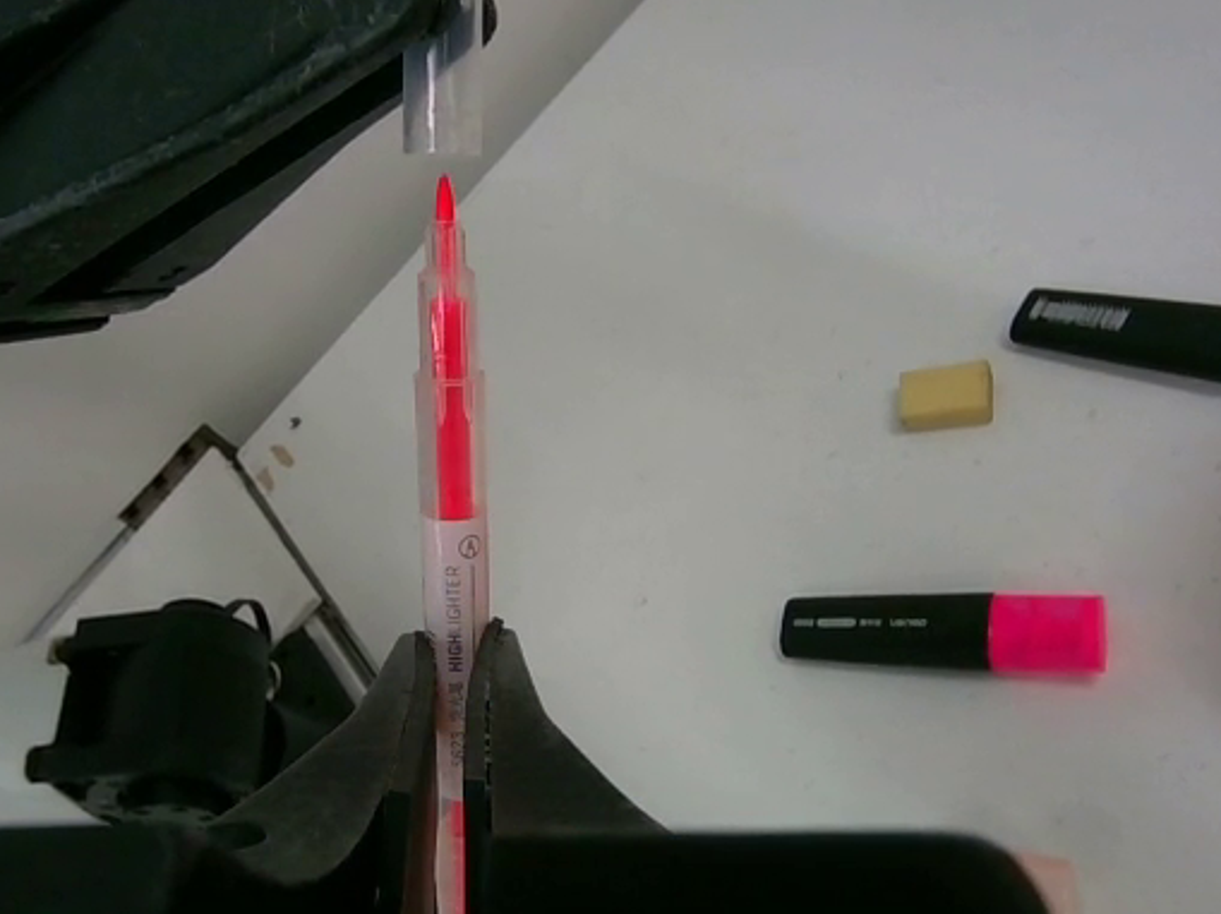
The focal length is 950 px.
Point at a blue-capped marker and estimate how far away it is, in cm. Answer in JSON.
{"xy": [1200, 341], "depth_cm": 31.5}
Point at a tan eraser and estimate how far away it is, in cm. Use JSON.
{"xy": [939, 397], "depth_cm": 36.2}
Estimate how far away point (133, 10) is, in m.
0.116
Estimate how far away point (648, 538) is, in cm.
42.4
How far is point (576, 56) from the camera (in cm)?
65.0
